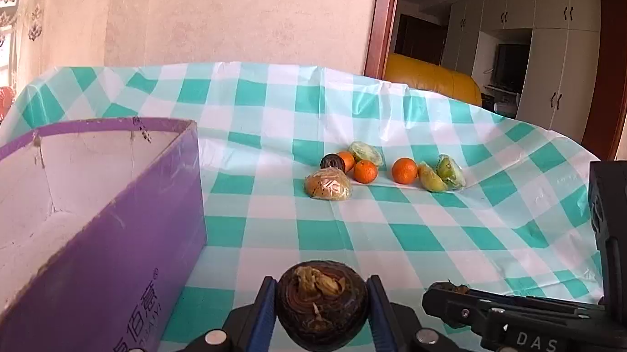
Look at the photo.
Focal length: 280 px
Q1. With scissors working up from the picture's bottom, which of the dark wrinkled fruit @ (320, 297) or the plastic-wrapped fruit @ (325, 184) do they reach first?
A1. the dark wrinkled fruit

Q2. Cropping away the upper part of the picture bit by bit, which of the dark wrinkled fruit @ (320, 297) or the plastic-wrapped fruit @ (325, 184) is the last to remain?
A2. the dark wrinkled fruit

